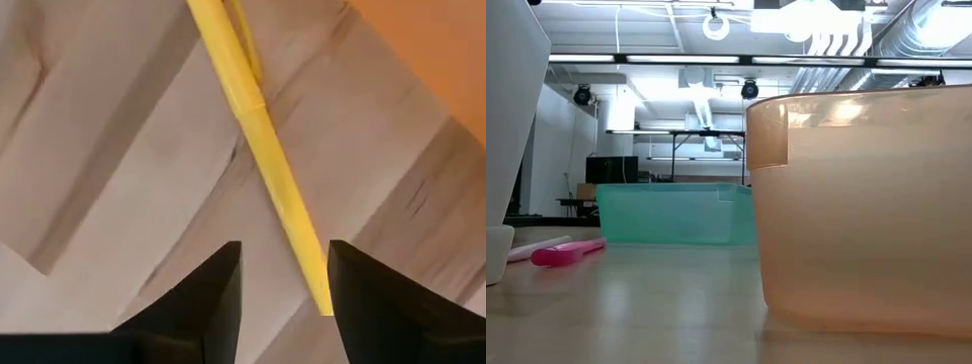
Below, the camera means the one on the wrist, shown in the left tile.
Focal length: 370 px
Measured sideways from the fingers, the position of the yellow pen at (259, 123) is 0.01 m left.
The vertical component of the yellow pen at (259, 123)'s offset from the gripper axis, in the wrist image, is 0.03 m up.
The camera sees the yellow pen at (259, 123) at a depth of 0.13 m.
